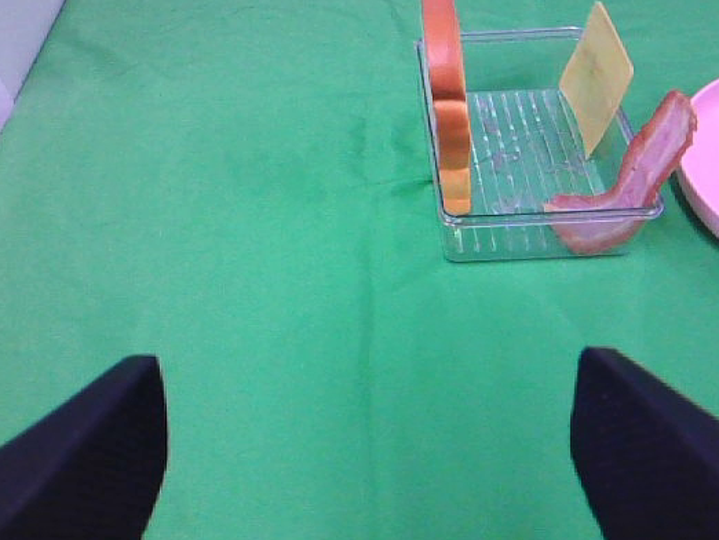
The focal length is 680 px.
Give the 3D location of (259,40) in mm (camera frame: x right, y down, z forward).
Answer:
(-89, -205, 597)

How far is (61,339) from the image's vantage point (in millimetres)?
420

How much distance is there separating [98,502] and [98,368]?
0.334 metres

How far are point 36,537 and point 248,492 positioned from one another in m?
0.298

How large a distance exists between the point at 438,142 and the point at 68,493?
0.347m

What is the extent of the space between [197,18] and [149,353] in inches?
13.81

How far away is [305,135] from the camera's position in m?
0.522

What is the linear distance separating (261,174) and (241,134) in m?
0.047

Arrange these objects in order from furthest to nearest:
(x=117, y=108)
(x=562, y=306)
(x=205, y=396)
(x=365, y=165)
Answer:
1. (x=117, y=108)
2. (x=365, y=165)
3. (x=562, y=306)
4. (x=205, y=396)

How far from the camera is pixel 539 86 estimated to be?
1.788 feet

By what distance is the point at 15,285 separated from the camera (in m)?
0.445

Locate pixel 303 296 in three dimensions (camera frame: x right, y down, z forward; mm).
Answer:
(-35, 17, 434)

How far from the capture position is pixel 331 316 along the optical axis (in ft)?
1.391

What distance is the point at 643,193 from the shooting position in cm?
41.4

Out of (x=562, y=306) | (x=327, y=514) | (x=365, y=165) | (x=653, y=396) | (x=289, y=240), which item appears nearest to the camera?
(x=653, y=396)

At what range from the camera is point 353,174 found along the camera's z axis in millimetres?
496

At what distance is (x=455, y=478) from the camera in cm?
36.4

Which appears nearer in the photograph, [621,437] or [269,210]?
[621,437]

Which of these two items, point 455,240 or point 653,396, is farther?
point 455,240

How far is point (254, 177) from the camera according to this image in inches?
19.55

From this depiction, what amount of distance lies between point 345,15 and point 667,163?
0.341 meters

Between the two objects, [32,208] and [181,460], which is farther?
[32,208]

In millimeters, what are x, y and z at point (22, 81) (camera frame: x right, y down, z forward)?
(-284, -159, 571)
